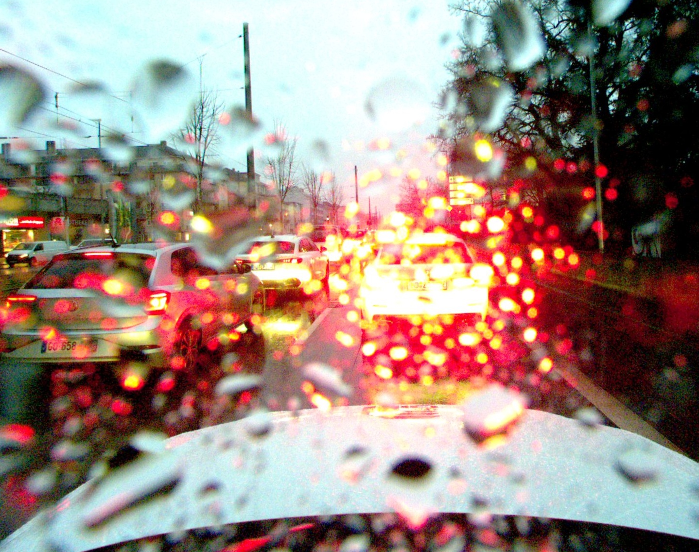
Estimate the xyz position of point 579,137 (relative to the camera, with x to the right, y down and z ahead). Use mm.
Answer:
(7142, -4196, 13630)

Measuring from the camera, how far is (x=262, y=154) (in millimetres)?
24658

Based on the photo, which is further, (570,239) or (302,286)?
(570,239)

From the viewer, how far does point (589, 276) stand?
1087 centimetres

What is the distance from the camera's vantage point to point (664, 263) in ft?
25.1

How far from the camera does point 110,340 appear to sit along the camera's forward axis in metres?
4.77

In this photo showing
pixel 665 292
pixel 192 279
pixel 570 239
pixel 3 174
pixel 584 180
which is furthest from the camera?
pixel 3 174

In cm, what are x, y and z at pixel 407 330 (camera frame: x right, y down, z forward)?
(78, 68, 620)

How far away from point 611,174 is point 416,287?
9.17 m

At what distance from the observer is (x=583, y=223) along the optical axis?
14.7 meters

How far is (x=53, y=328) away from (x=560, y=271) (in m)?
12.0

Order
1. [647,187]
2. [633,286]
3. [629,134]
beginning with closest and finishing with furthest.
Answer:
[633,286]
[629,134]
[647,187]

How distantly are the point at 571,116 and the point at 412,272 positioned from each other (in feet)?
36.7

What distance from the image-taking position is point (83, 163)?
32.7 m

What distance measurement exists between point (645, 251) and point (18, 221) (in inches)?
2227

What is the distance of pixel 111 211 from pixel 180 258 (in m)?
65.3

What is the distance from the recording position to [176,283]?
5308 mm

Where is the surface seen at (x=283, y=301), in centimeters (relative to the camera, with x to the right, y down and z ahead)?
(-142, 52, 1091)

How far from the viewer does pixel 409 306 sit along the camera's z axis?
6.20 metres

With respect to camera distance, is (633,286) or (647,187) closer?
(633,286)

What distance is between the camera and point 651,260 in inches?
319

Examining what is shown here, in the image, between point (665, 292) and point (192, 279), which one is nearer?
point (192, 279)

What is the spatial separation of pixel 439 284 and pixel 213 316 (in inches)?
111
